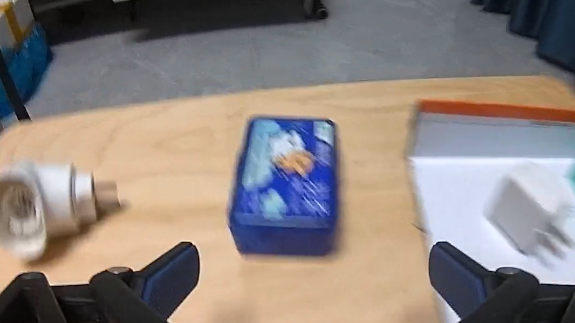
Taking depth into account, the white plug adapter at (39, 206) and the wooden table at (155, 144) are 10.9 centimeters apart.
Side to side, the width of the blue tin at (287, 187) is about 5.8 centimeters.
